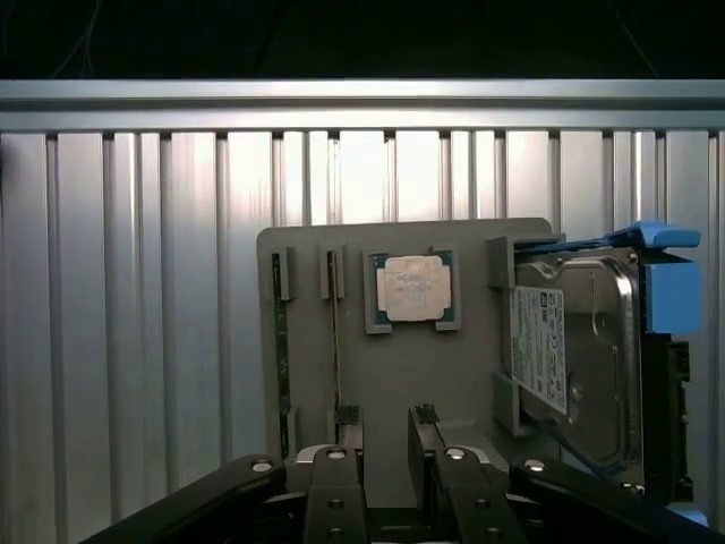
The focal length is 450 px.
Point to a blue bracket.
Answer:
(673, 298)

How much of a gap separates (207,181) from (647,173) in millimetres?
318

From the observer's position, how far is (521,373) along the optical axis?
0.274 m

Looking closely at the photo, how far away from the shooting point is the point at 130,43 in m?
1.096

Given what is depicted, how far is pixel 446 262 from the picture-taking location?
0.980 ft

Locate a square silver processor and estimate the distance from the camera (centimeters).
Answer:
(411,287), 29.7 centimeters

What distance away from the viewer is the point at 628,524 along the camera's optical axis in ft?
0.258

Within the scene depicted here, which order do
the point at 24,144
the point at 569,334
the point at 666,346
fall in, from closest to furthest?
1. the point at 666,346
2. the point at 569,334
3. the point at 24,144

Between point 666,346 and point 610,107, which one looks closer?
point 666,346

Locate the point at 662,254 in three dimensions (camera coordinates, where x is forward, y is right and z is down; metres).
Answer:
(0.167, 0.114, -0.009)

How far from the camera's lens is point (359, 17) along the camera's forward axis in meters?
1.090

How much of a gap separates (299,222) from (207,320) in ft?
0.310

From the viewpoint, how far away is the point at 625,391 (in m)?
0.172

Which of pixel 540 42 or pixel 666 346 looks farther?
pixel 540 42

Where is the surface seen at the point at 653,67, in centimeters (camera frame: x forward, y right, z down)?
(113.9, 75.4, -54.3)

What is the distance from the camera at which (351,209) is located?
317mm

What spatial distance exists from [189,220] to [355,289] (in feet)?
0.417

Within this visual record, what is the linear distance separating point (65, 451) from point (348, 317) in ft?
0.732

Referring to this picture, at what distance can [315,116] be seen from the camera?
31.6cm
